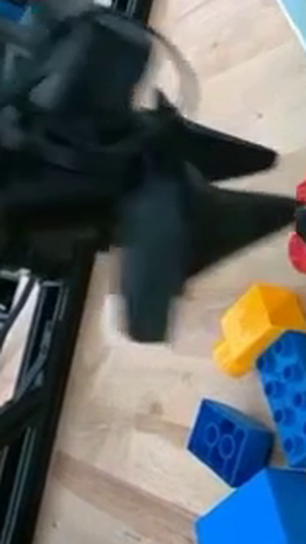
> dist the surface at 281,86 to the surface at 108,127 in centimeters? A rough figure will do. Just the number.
21
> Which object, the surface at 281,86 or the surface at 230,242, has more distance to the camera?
surface at 281,86
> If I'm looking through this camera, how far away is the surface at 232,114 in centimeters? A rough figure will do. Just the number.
49
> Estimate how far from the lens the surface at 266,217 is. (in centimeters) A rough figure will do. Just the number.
30
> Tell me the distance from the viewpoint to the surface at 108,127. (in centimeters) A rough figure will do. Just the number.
29
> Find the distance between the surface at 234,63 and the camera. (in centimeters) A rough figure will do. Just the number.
50
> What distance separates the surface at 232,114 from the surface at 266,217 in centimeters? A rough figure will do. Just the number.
21
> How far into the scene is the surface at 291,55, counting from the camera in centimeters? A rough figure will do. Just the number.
44
